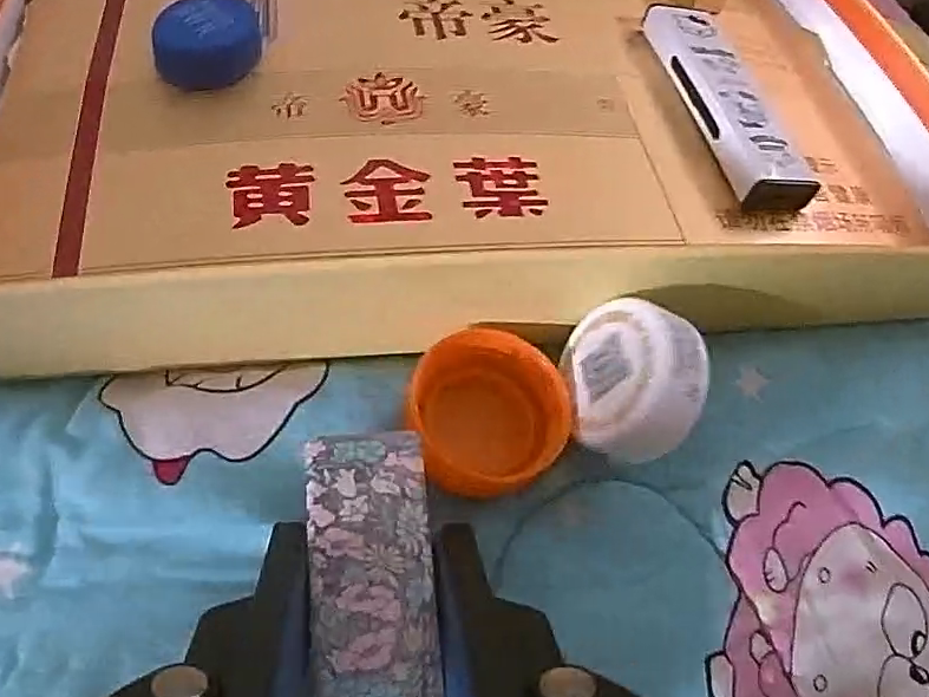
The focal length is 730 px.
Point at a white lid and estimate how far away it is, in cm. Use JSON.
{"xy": [636, 376], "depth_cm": 12.4}
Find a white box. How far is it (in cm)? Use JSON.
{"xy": [734, 108], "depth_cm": 18.1}
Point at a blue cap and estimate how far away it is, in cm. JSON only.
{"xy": [209, 39], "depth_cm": 17.4}
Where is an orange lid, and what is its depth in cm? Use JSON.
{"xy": [486, 411], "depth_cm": 14.1}
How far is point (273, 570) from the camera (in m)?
0.107
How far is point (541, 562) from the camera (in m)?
0.129
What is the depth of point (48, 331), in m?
0.125
